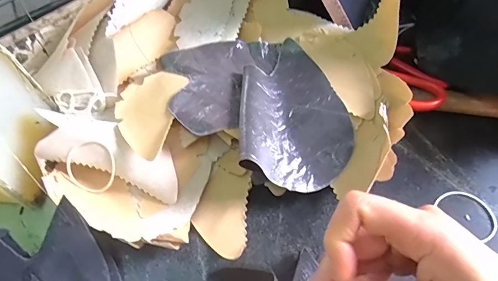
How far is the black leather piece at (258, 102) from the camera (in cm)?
38.1
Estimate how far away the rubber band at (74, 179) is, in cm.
36.0
